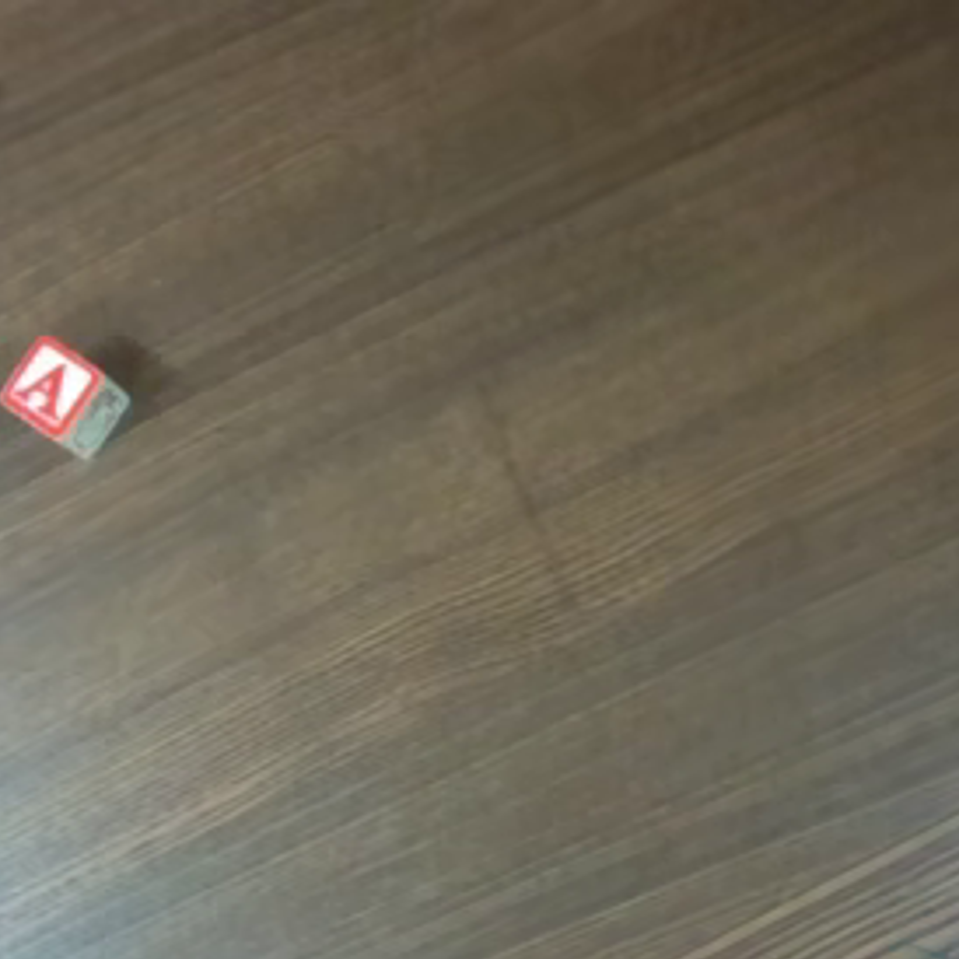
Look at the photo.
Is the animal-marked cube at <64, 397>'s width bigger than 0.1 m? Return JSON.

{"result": false}

